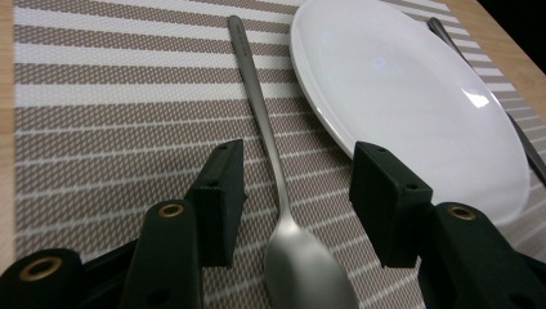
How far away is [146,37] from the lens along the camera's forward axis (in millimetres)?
149

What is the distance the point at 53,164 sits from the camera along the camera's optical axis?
103 mm

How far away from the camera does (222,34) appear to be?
6.83 inches

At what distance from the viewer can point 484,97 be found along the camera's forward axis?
242 millimetres

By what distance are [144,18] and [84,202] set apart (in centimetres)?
10.9

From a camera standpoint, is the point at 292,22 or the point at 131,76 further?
the point at 292,22

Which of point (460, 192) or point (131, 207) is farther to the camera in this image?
point (460, 192)

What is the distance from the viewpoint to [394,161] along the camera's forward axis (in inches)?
3.37

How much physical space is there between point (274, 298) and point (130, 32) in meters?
0.15

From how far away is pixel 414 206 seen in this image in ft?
0.23

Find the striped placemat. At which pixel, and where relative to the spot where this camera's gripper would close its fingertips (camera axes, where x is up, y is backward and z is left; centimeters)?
(97, 129), offset (1.8, -0.2, 8.3)

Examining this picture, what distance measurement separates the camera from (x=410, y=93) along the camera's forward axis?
0.709 feet

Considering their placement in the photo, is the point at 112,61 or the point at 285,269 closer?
the point at 285,269

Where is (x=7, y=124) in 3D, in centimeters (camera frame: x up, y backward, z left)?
(1.1, -10.4, 9.9)

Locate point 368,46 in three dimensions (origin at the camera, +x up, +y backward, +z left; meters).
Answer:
(0.087, -0.225, -0.077)

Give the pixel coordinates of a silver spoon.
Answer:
(283, 193)

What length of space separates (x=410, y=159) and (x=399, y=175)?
112mm

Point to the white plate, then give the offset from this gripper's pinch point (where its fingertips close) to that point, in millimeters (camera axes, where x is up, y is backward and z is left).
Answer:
[412, 102], offset (47, -97, -96)

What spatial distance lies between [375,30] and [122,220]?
236 mm

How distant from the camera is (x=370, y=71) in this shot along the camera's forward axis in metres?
0.21
